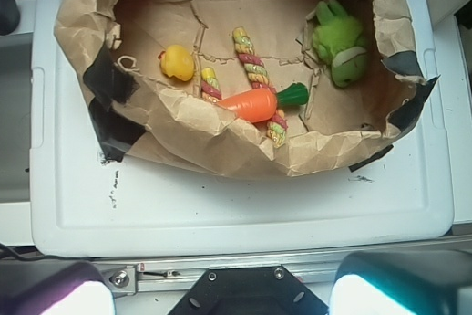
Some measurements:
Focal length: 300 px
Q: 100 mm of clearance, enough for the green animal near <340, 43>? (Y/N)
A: Y
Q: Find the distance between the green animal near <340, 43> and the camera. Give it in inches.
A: Somewhere near 10.5 in.
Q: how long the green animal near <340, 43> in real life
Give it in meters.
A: Somewhere around 0.079 m.
